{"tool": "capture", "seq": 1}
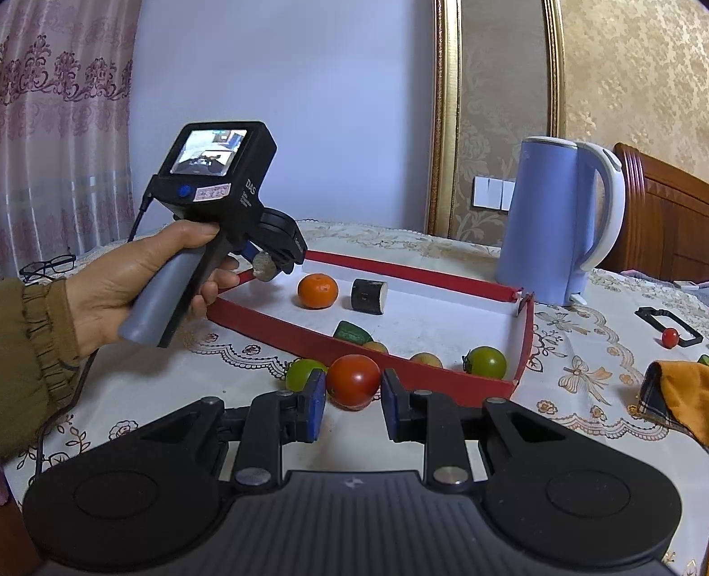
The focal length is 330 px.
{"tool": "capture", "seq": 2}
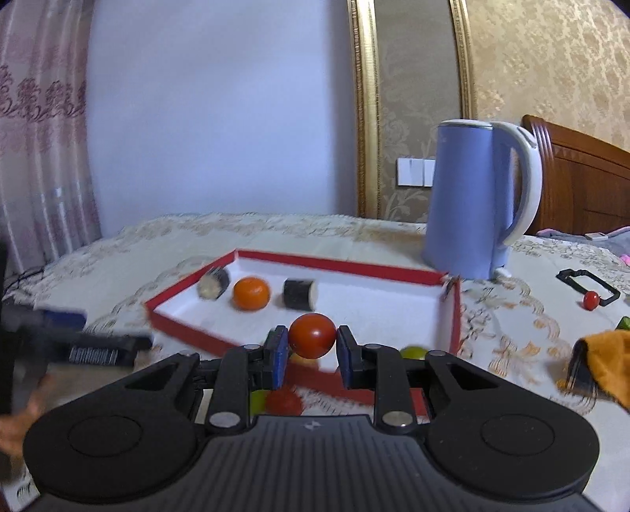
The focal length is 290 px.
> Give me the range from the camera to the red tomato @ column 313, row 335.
131 mm.
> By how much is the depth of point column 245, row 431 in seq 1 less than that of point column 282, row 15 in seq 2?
725 mm.
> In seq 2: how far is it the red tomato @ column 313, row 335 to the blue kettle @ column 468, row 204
341 mm.
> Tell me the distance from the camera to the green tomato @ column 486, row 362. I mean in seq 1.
243 mm.
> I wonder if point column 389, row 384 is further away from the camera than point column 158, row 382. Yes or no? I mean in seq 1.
No.
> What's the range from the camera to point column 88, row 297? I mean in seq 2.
382 mm.
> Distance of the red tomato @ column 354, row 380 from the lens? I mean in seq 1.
131 mm.
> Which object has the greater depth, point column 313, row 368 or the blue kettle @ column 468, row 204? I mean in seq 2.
The blue kettle @ column 468, row 204.
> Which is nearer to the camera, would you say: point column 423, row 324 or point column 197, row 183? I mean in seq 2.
Point column 423, row 324.
